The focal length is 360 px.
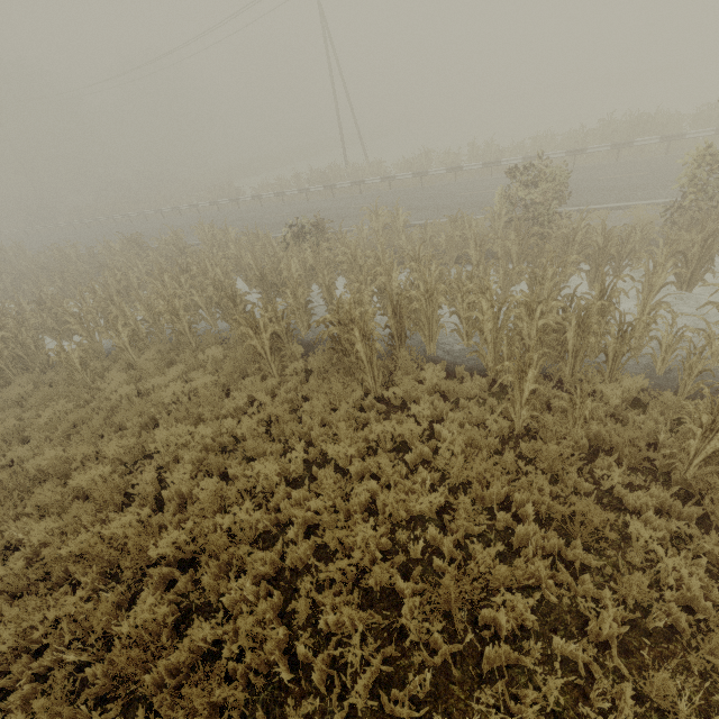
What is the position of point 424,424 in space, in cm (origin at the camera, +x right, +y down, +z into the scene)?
(106, 106, 593)

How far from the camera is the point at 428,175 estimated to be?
74.5 ft

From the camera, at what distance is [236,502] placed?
19.5ft

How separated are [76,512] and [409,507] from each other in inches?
212

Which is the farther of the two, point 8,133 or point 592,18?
point 592,18

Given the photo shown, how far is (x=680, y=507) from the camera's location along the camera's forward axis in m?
4.36

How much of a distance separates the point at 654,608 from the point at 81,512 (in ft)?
25.8

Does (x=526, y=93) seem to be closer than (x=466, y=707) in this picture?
No

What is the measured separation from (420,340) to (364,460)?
3.80m

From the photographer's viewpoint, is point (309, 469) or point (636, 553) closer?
point (636, 553)

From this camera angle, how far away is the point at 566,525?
4496 millimetres

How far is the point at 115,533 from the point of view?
216 inches

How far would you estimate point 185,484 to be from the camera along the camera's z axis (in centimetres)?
593

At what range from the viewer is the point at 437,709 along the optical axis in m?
3.53

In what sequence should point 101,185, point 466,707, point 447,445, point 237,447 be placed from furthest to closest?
point 101,185
point 237,447
point 447,445
point 466,707

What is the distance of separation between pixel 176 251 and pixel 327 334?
12207 mm

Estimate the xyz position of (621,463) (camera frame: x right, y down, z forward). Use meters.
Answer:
(3.84, 1.52, 5.26)

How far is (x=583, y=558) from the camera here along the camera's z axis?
4270 mm

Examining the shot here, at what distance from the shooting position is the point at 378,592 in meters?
4.27

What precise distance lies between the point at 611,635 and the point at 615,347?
4.15 meters

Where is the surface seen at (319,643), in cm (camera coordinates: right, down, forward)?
(-46, 328, 416)

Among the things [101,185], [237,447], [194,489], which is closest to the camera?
[194,489]
